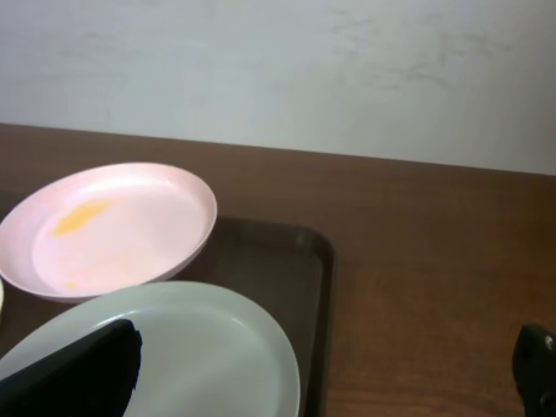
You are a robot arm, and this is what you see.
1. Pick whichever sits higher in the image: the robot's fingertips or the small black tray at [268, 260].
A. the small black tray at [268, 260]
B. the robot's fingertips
A.
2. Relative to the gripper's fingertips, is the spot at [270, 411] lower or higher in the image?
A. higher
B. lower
B.
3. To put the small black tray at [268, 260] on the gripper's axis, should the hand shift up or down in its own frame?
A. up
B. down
B.
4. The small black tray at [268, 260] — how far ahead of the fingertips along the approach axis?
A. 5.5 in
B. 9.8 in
B.
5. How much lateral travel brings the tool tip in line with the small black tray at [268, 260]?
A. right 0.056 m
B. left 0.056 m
B.
